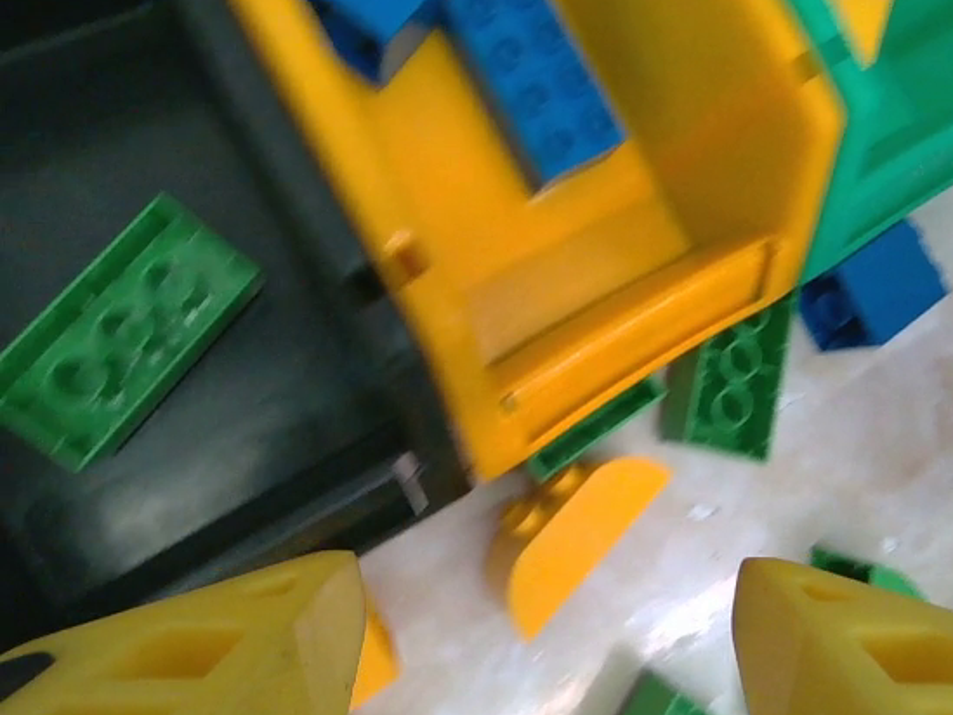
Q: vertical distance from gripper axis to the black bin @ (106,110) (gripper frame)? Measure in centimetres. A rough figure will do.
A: 5 cm up
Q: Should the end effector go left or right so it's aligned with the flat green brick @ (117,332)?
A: Left
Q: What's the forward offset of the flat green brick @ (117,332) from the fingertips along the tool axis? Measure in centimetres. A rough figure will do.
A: 9 cm
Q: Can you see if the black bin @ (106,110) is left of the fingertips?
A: Yes
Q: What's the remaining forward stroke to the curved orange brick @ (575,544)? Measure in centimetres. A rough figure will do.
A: 8 cm
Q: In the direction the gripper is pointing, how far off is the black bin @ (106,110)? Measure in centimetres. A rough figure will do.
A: 13 cm
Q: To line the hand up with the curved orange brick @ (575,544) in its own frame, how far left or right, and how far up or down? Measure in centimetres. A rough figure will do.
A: 1 cm right, 6 cm down
